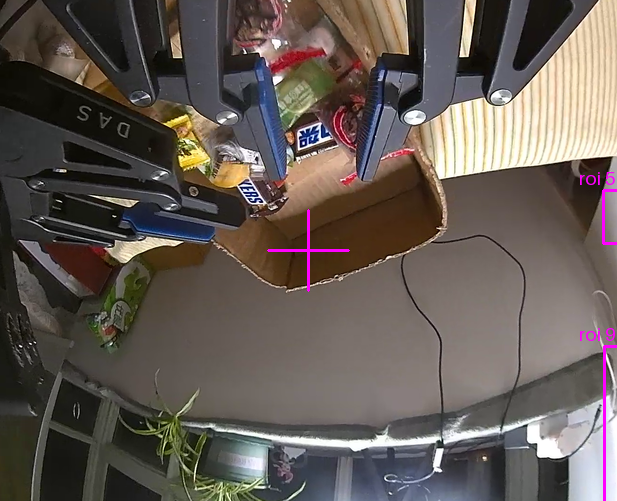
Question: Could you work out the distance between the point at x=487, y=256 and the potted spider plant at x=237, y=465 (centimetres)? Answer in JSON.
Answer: {"value_cm": 64}

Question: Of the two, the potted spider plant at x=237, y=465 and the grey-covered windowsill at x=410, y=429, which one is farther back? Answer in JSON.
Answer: {"value": "potted spider plant"}

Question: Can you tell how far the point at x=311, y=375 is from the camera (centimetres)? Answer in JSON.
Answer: {"value_cm": 48}

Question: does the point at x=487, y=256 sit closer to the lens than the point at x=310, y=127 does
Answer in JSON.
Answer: {"value": false}

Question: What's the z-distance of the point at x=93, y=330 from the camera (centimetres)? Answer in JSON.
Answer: {"value_cm": 65}

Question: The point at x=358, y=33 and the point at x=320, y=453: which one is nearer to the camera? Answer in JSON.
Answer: {"value": "point at x=358, y=33"}

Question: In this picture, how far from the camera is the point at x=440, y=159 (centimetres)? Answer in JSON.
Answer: {"value_cm": 22}

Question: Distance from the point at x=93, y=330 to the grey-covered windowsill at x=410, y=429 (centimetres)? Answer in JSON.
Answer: {"value_cm": 82}

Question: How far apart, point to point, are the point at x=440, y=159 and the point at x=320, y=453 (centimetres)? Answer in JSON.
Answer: {"value_cm": 113}

